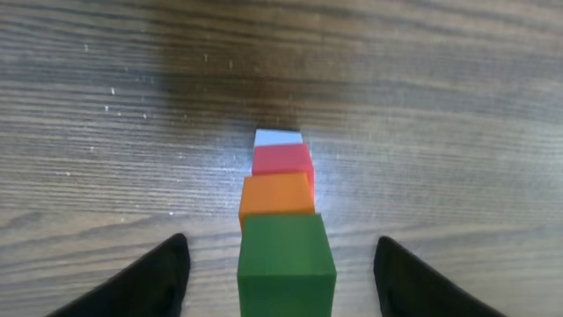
What's the image-vertical offset of the red cube at column 281, row 158 from the gripper's line in the wrist camera? Report lengths in inches. Leave out the unit. Use signs: + is down.
Answer: -0.5
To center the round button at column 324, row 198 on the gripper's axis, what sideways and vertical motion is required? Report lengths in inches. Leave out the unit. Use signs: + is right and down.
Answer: not in this picture
Where in the image do you see an orange cube, and how far from the camera (in inches)?
Answer: column 277, row 194, 4.1 in
Fingertips to the green cube, what's the distance? Report lengths in inches. Leave out the unit.
Answer: 0.8
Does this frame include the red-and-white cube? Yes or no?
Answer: no
